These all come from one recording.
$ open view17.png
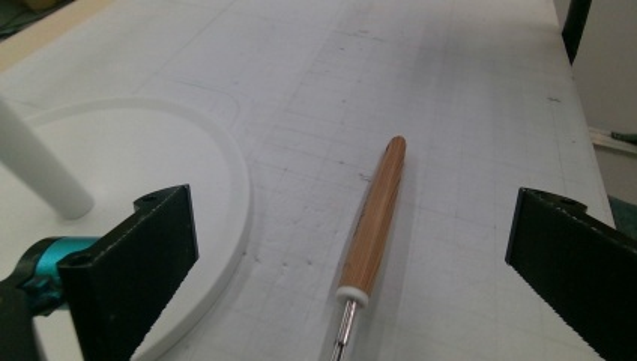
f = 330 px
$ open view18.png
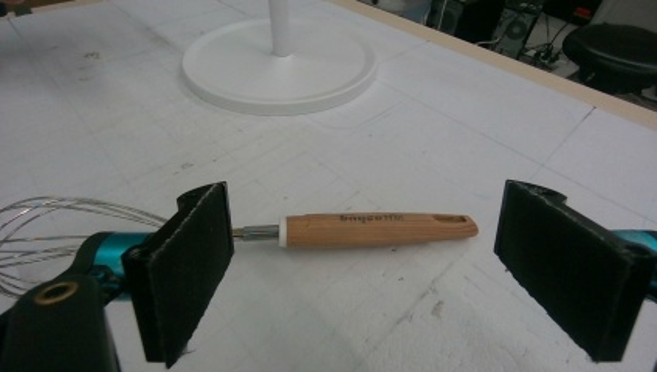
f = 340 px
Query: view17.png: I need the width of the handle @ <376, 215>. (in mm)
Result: 16 millimeters
